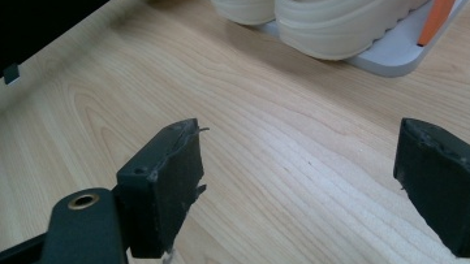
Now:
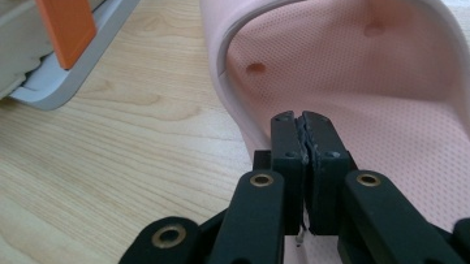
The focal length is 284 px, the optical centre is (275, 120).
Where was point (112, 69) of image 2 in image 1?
[456, 56]
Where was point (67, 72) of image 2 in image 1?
[420, 47]
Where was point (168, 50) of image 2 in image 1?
out of view
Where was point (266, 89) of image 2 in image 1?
out of view
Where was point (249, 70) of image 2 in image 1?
out of view
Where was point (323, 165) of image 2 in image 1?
on the gripper
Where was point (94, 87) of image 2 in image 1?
[438, 67]
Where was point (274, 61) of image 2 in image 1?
out of view
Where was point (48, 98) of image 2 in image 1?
[402, 66]
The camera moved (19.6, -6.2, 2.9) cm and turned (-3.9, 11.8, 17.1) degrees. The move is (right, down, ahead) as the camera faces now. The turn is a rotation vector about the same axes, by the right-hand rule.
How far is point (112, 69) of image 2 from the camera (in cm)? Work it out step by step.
Same point in image 1: (456, 56)
Lens distortion: small
Corrected for the turn = (456, 56) rotated by (3.9, -11.8, -17.1) degrees = (359, 4)
Parallax in x = 359 − 112 = 247 px
Pixels from centre = 359 − 275 = 84 px
Depth = (focal length × move right − pixels from centre × move ahead) / parallax = (284 × 19.6 − 84 × 2.9) / 247 = (5566.4 − 243.6) / 247 = 5322.8 / 247 = 21.5 cm
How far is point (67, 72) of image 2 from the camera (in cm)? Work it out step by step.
Same point in image 1: (420, 47)
Lens distortion: small
Corrected for the turn = (420, 47) rotated by (3.9, -11.8, -17.1) degrees = (327, 3)
Parallax in x = 327 − 67 = 260 px
Pixels from centre = 327 − 275 = 52 px
Depth = (focal length × move right − pixels from centre × move ahead) / parallax = (284 × 19.6 − 52 × 2.9) / 260 = (5566.4 − 150.8) / 260 = 5415.6 / 260 = 20.8 cm
